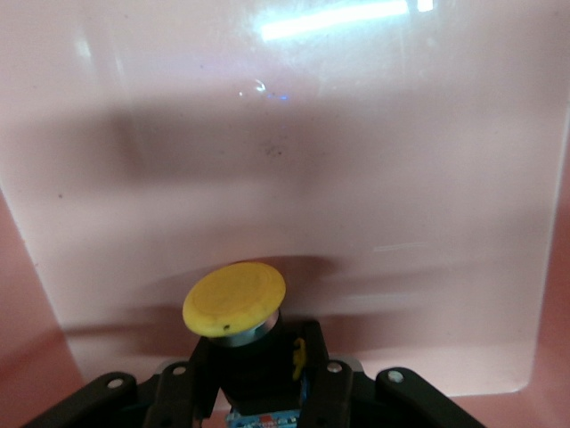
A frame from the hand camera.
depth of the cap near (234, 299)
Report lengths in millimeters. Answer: It's about 128mm away.
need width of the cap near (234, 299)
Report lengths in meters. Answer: It measures about 0.039m.
